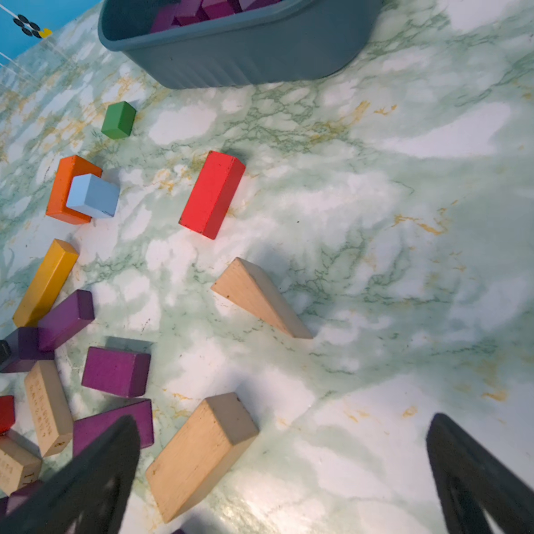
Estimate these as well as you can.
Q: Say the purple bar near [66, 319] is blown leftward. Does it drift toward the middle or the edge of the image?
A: The edge.
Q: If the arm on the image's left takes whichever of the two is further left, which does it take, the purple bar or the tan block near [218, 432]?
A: The purple bar.
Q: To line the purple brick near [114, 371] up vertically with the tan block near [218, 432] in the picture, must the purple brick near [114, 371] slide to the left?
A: No.
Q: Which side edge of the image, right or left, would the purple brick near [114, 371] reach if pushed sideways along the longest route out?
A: Right.
